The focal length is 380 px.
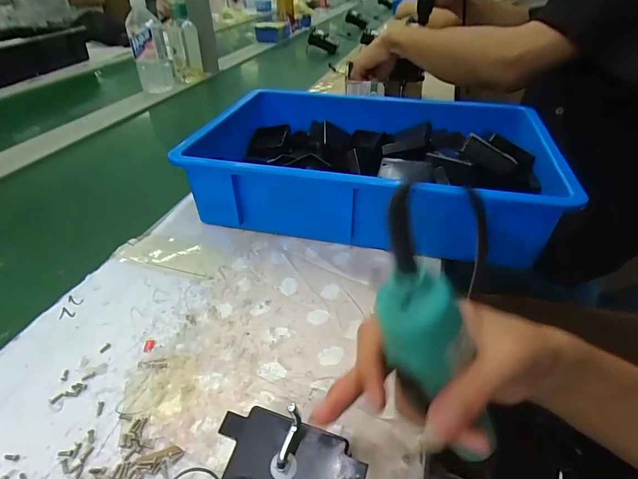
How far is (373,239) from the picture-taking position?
0.41 metres

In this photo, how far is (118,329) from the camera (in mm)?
338

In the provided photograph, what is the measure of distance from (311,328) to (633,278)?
132.5 cm

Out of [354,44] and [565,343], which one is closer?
[565,343]

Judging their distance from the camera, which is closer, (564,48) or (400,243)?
(400,243)

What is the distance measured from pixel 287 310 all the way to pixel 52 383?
193 mm

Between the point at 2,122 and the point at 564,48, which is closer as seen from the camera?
the point at 564,48

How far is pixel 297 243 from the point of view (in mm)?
433

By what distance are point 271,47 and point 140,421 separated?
4.249 feet

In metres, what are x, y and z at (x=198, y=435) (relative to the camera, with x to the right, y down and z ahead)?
(-0.082, 0.134, 0.260)

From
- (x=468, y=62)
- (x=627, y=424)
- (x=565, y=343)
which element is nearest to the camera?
(x=565, y=343)

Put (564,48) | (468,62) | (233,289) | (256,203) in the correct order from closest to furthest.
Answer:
(233,289)
(256,203)
(564,48)
(468,62)

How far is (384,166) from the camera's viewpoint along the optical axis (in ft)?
1.37

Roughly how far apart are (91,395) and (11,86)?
1.15 m

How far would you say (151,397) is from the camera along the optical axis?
0.929 ft

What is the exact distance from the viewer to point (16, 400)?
0.28 meters

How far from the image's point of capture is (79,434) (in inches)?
10.38

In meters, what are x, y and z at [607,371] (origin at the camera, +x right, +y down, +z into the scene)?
(0.188, 0.086, 0.249)

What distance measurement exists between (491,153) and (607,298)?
4.626ft

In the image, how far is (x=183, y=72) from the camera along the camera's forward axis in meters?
1.01

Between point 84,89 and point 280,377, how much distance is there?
1.30 meters

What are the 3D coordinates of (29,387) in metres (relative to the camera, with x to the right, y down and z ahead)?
(-0.223, 0.114, 0.291)

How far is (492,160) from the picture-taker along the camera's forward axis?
40.8 cm
